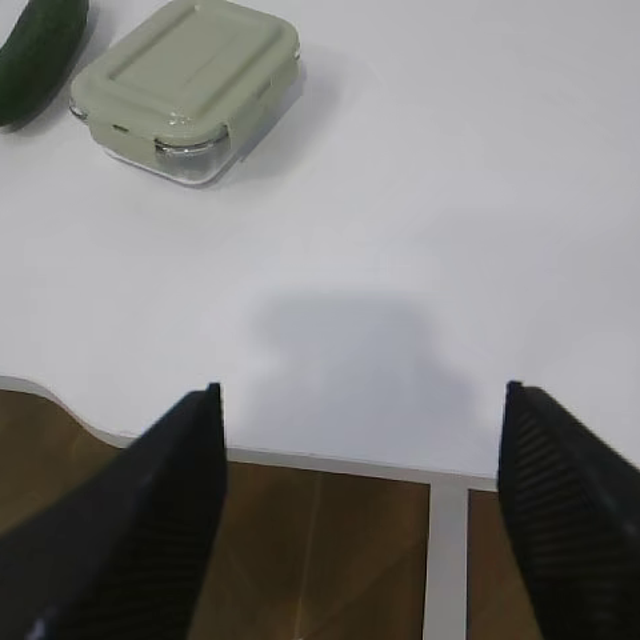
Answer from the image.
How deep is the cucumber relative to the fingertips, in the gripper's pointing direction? About 35.9 cm
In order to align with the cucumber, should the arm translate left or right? Left
